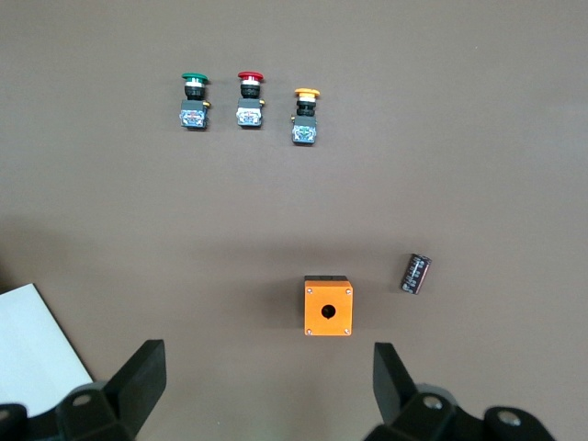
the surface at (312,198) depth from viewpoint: 58.1 centimetres.
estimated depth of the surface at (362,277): 60.0 centimetres.
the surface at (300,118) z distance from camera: 53.7 centimetres.
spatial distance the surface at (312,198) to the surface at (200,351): 32.8 centimetres.
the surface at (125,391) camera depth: 11.6 centimetres.
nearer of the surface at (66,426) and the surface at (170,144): The surface at (66,426).
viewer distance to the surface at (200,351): 61.7 centimetres.
